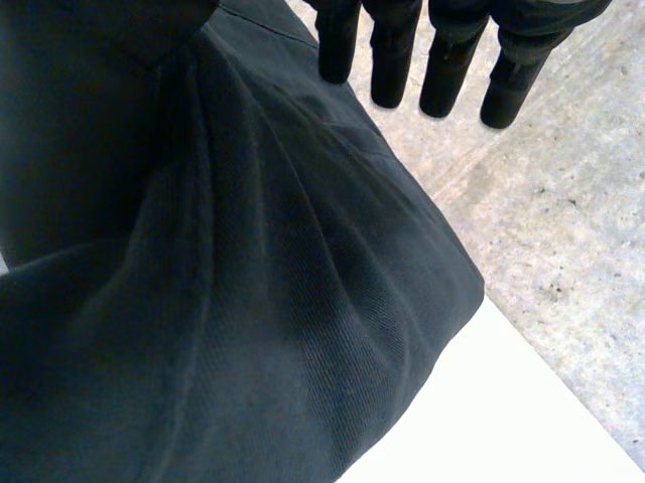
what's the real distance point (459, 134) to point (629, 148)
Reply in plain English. The Euclidean distance from point (459, 134) to point (629, 148) measures 8.3 inches.
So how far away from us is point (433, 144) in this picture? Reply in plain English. Point (433, 144) sits 24.2 inches from the camera.
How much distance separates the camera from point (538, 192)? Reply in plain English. The distance from the camera to point (538, 192) is 21.3 inches.
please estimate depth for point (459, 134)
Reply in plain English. The z-distance from the camera to point (459, 134) is 23.5 inches.
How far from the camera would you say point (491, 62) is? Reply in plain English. Measured from the camera, point (491, 62) is 22.7 inches away.
